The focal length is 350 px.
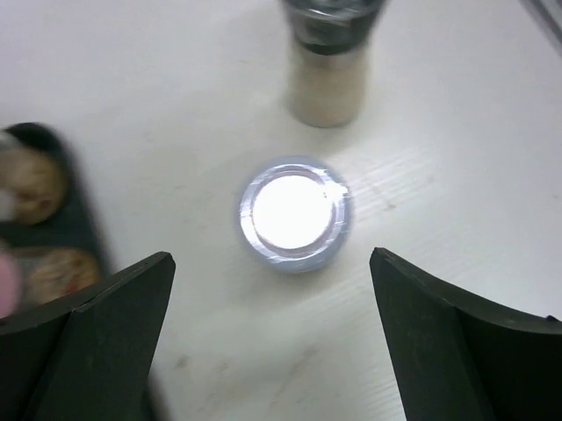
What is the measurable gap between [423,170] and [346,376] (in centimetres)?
16.7

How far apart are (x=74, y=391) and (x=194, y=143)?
237 mm

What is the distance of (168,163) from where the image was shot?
0.291 meters

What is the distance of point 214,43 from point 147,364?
0.911 ft

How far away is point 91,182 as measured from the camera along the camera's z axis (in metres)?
0.295

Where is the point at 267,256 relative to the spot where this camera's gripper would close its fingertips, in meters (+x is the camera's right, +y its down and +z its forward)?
(-0.003, 0.003, 0.026)

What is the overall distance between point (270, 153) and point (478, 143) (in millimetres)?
165

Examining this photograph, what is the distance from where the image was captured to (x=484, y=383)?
2.57 inches

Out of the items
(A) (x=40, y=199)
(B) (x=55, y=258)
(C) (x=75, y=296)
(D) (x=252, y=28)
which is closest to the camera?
(C) (x=75, y=296)

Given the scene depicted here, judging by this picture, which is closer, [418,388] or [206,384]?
[418,388]

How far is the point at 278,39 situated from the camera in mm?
301

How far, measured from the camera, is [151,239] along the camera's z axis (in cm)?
28.1

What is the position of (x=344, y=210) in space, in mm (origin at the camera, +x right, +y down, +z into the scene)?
(31, -2, 174)

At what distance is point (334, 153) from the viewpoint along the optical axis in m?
0.279

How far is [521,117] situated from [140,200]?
0.314 metres

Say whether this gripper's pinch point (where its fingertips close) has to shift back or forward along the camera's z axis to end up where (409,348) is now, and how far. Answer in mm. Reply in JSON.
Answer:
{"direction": "back", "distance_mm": 45}

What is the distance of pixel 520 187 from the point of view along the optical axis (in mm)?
261

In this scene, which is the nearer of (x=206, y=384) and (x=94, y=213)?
(x=206, y=384)

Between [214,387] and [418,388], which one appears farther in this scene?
[214,387]

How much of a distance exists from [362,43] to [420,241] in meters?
0.148

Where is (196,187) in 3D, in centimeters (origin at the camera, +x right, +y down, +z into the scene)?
(-7.1, -2.2, 28.5)

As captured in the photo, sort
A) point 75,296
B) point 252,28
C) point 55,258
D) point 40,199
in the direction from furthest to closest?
point 252,28
point 40,199
point 55,258
point 75,296

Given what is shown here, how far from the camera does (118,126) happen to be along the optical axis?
0.301 m

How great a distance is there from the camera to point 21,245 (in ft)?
0.955

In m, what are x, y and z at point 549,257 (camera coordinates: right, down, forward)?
(0.196, 0.032, 0.250)

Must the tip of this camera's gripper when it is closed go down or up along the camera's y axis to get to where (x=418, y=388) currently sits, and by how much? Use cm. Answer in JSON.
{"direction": "down", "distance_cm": 3.1}

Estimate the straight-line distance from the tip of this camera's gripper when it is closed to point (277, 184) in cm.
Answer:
4.6
